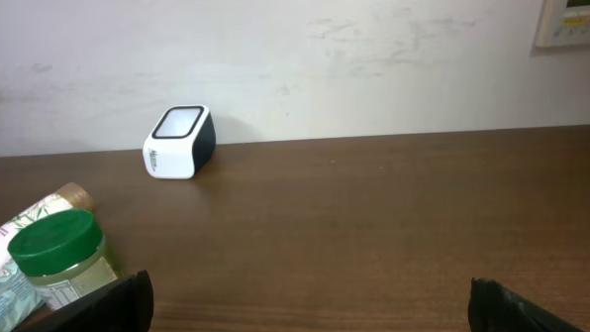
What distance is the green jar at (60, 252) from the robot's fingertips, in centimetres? 26.8 cm
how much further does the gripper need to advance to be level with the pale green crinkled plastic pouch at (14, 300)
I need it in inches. 5.5 in
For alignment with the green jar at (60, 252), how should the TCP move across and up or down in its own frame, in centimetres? left 20.4 cm; down 9.7 cm
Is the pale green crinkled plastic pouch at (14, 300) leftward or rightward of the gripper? left
